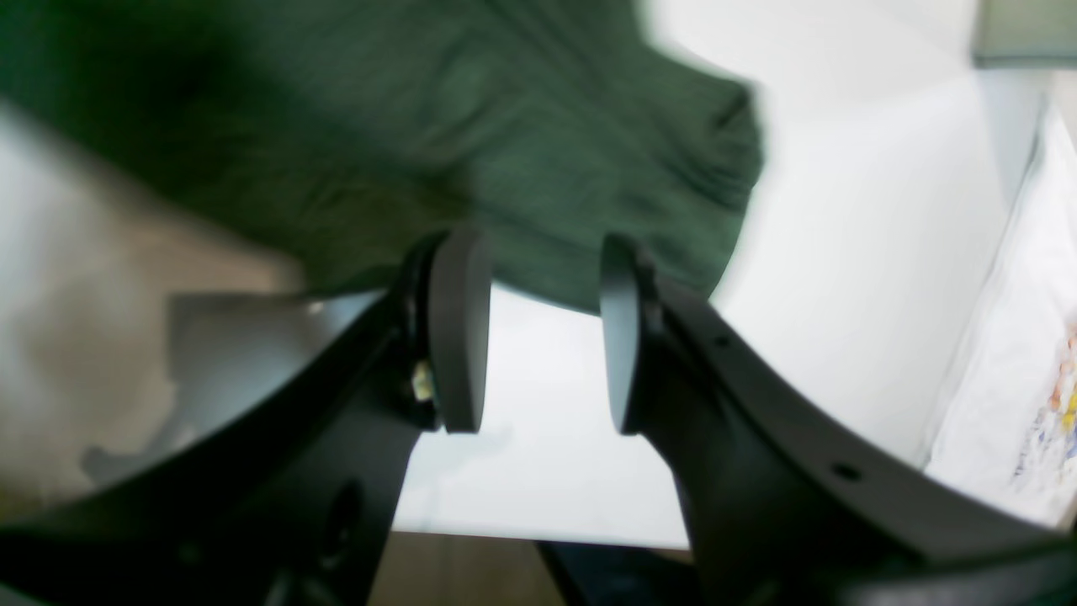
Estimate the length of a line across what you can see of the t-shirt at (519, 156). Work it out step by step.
True size ≈ 29.2 cm
Endpoints: (103, 156), (763, 156)
Size in the image = 763 - 103 = 660 px
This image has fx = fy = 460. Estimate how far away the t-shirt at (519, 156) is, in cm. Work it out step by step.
Depth = focal length × true size / size in the image = 460 × 29.2 / 660 = 20.4 cm
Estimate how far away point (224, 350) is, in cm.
18.1
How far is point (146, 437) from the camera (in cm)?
17.3
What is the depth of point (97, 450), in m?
0.167
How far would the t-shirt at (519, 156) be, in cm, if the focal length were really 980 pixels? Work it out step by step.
Depth = focal length × true size / size in the image = 980 × 29.2 / 660 = 43.4 cm
